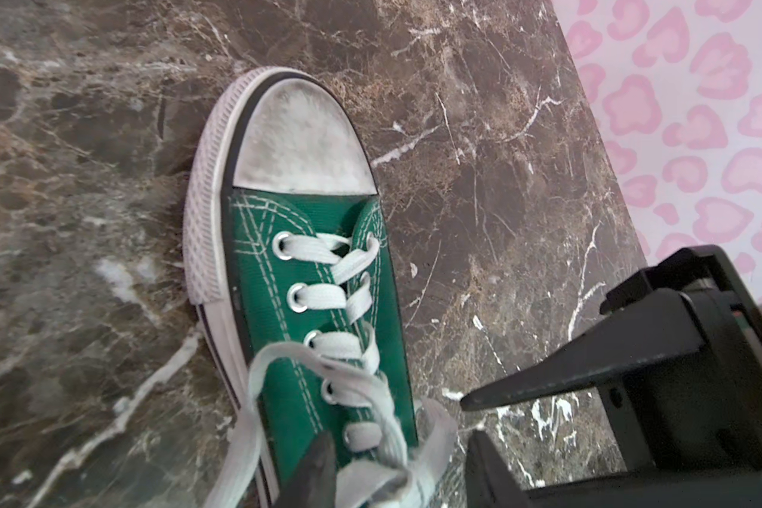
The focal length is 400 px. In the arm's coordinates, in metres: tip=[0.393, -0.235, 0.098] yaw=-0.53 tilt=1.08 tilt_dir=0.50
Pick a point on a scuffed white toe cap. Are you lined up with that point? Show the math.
Scuffed white toe cap: pixel (300, 148)
Spot straight below the gripper: (267, 441)
Gap right in the image ≈ -0.006 m (measured parallel to the ground, though from here the point appears right of the landing spot)
Gap up in the image ≈ 0.096 m
Image right, in the arm's axes = (cos(yaw), sin(yaw)) = (cos(-0.53), sin(-0.53)) = (0.863, -0.506)
Image up, in the arm's axes = (-sin(yaw), cos(yaw)) = (0.506, 0.863)
Move = gap right · image right + gap up · image up = -0.006 · (0.863, -0.506) + 0.096 · (0.506, 0.863) = (0.043, 0.086) m
Goal = tip + move = (0.393, -0.235) + (0.043, 0.086) = (0.436, -0.149) m
Length of the move = √(0.043² + 0.086²) = 0.096 m
Lined up (within 0.02 m)? 0.096 ≥ 0.02, so no
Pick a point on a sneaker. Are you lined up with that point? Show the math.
Sneaker: pixel (292, 292)
Spot straight below the gripper: (267, 441)
Gap right in the image ≈ -0.002 m
Gap up in the image ≈ 0.044 m
Image right, in the arm's axes = (cos(yaw), sin(yaw)) = (cos(-0.53), sin(-0.53)) = (0.863, -0.506)
Image up, in the arm's axes = (-sin(yaw), cos(yaw)) = (0.506, 0.863)
Move = gap right · image right + gap up · image up = -0.002 · (0.863, -0.506) + 0.044 · (0.506, 0.863) = (0.021, 0.039) m
Goal = tip + move = (0.393, -0.235) + (0.021, 0.039) = (0.414, -0.196) m
Length of the move = √(0.021² + 0.039²) = 0.044 m
Lined up (within 0.02 m)? 0.044 ≥ 0.02, so no
